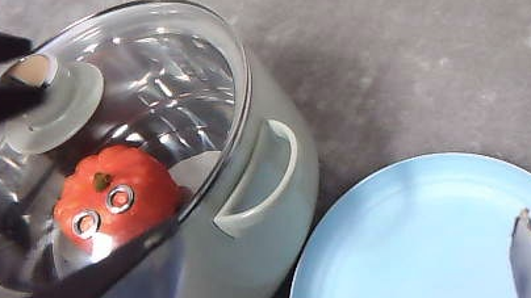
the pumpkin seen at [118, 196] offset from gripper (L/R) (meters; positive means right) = -0.144
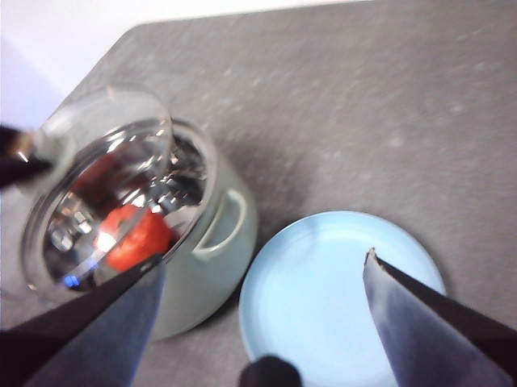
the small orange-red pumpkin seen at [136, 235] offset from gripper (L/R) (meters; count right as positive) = -0.136
